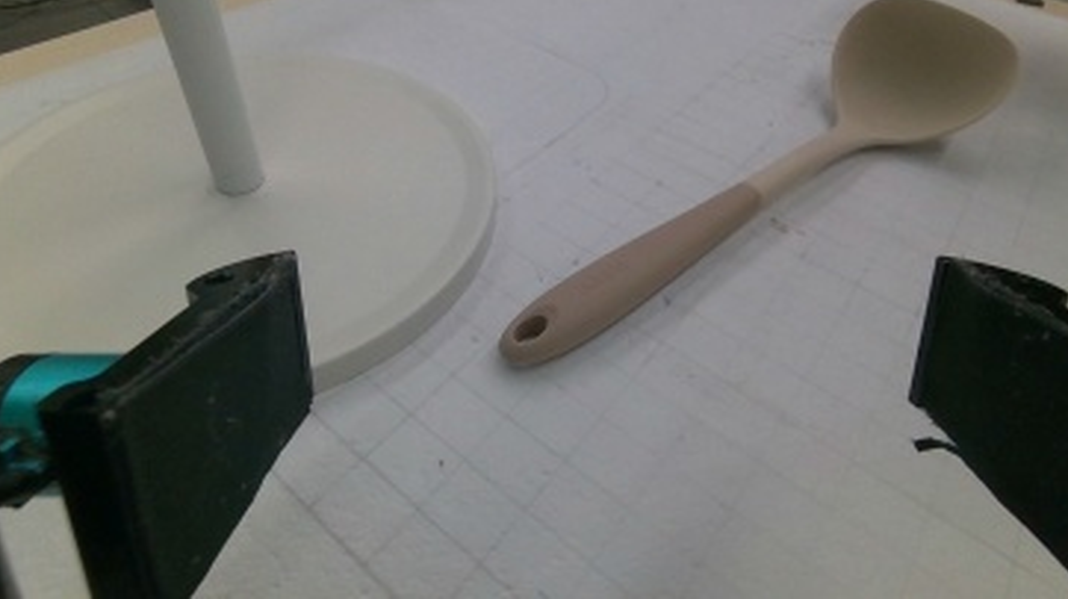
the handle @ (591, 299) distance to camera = 227 mm
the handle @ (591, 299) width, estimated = 20 mm
